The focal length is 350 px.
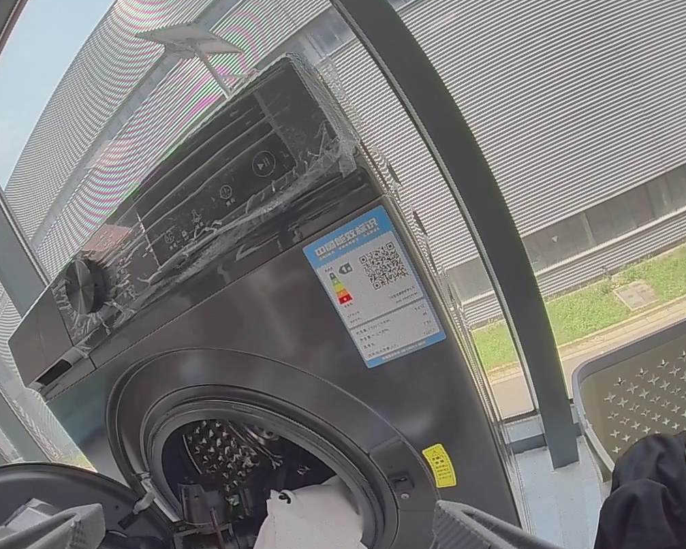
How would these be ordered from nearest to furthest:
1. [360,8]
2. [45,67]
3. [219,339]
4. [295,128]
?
[295,128], [219,339], [360,8], [45,67]

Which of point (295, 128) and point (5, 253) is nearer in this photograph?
point (295, 128)

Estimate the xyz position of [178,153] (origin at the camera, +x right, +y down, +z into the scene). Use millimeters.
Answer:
(-130, -104, 267)

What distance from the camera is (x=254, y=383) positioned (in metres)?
0.317

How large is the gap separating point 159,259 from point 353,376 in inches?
7.82

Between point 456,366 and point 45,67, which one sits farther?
point 45,67

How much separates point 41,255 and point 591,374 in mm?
1757

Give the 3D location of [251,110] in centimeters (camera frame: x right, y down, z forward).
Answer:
(-6.3, -12.3, 24.7)

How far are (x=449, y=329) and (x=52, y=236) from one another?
1.453 meters

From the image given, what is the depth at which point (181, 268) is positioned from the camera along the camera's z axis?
0.920 feet

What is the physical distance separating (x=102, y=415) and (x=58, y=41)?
4.120 ft

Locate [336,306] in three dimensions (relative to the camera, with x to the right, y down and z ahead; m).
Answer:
(-0.004, 0.024, 0.276)

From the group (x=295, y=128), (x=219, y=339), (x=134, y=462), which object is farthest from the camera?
(x=134, y=462)

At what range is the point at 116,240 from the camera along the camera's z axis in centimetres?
29.8

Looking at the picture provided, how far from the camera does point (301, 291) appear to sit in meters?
0.277

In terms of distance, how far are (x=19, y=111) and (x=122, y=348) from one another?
1.384 m

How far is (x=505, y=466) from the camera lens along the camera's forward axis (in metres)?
0.294

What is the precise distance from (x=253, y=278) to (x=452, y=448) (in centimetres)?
23.1

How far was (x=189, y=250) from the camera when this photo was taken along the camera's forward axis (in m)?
0.273

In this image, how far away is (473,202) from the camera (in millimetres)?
627

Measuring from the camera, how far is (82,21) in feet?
2.643

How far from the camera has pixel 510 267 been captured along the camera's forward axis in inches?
25.17

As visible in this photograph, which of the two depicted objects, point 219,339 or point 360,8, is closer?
point 219,339
